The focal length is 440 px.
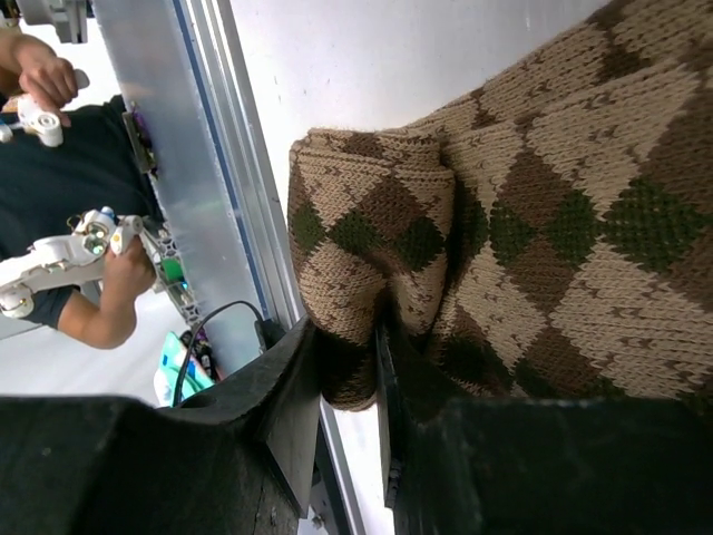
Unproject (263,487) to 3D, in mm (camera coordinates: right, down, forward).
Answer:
(-17, 37, 72)

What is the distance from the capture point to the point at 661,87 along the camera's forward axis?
0.200 ft

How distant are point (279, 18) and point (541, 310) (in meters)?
0.16

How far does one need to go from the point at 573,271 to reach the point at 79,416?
0.07 meters

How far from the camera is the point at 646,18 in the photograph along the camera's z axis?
0.07 m

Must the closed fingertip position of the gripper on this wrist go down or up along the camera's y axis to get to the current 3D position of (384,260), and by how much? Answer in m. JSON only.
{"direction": "up", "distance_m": 0.020}

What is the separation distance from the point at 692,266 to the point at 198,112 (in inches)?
12.72

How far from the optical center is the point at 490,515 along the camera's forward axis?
1.19 inches

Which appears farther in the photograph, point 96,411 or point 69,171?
point 69,171

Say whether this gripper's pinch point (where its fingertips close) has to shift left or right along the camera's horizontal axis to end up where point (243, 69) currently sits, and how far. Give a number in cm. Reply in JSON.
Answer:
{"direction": "left", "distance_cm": 5.8}

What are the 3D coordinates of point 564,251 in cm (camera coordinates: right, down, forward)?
(3.6, -0.3, 8.0)

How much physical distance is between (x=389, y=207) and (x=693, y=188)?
5.8cm

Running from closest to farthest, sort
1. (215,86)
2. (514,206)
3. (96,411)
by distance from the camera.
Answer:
(96,411) → (514,206) → (215,86)

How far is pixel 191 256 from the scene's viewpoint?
603mm

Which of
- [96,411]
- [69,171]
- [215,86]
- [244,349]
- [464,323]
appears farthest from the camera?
[69,171]

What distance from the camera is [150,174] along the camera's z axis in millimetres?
615

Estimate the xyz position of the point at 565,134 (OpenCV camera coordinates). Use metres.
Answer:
(0.034, -0.022, 0.074)

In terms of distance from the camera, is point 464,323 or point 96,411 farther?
point 464,323

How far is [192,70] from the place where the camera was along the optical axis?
0.29 metres

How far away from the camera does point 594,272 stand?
0.07 m

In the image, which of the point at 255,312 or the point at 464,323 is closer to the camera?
the point at 464,323

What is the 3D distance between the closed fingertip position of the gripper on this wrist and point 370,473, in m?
0.16

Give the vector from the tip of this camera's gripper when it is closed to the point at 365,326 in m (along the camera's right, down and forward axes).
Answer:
(0.005, -0.001, -0.026)

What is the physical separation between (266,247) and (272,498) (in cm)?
22.0

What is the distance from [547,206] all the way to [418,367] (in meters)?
0.04

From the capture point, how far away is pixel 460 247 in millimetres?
108

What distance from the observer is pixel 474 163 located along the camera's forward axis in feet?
0.32
